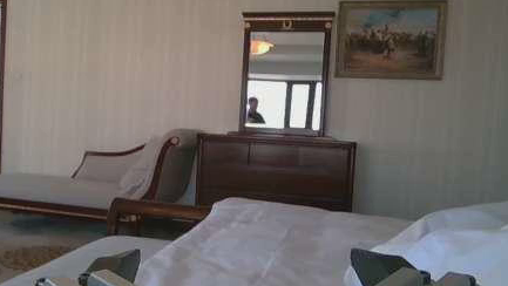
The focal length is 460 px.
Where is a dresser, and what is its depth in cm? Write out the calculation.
Location: (298, 170)
Endpoints: (197, 168), (353, 174)
Size in pixels = √((353 - 197)² + (174 - 168)²) = 156 px
Physical size ≈ 112.5 cm
Depth = focal length · physical size / size in pixels = 460 · 112.5 / 156 = 331.7 cm
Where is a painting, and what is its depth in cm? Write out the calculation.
Location: (387, 40)
Endpoints: (338, 37), (443, 40)
Size in pixels = √((443 - 338)² + (40 - 37)²) = 105 px
Physical size ≈ 78.0 cm
Depth = focal length · physical size / size in pixels = 460 · 78.0 / 105 = 341.7 cm
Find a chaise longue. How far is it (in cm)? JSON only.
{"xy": [153, 170], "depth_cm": 328.6}
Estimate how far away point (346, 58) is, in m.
3.64
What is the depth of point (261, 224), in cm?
141.6
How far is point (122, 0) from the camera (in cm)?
407.3
